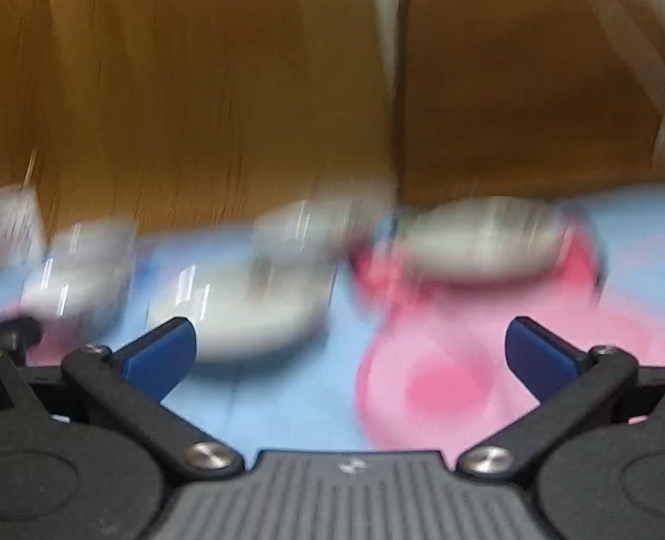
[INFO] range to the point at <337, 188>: 0.555 m
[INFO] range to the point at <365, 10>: 0.472 m
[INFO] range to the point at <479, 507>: 0.051 m
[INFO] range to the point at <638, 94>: 0.485 m
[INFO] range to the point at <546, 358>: 0.104 m
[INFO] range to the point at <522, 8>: 0.444 m
